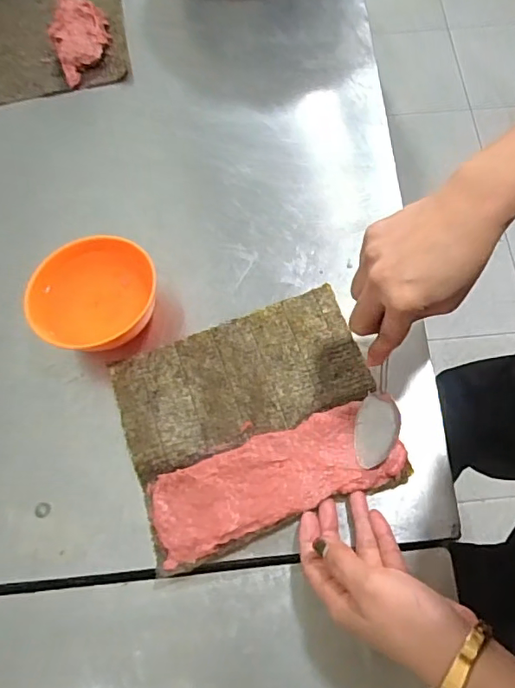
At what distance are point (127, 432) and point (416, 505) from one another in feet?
0.764

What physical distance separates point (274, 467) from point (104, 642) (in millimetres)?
165

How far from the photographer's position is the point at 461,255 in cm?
30.6

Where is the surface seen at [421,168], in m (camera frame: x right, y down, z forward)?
(0.558, -0.596, 1.683)

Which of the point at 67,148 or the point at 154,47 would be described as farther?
the point at 154,47

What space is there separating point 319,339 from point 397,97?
4.913 feet

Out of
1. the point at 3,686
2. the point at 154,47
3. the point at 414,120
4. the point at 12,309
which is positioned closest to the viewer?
the point at 3,686

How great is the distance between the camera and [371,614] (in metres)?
0.291

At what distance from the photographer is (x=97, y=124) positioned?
0.596m

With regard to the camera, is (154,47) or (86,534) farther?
(154,47)

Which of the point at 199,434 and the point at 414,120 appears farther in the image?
the point at 414,120

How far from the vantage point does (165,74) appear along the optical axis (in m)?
0.621

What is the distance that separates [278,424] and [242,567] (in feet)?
0.352

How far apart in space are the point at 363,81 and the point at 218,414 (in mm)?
410

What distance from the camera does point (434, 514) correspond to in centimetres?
38.6

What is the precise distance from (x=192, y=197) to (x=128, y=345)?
0.566 ft

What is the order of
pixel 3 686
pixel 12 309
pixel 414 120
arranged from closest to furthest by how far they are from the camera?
pixel 3 686, pixel 12 309, pixel 414 120

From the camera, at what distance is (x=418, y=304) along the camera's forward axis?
1.037 ft

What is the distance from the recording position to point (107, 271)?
0.485 m

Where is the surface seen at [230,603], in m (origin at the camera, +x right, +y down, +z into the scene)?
(-0.017, 0.185, 0.392)

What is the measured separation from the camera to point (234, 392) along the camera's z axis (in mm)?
450

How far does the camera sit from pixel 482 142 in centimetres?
159.7

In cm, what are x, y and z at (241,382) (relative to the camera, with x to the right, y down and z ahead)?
(-1.1, 3.2, 45.2)
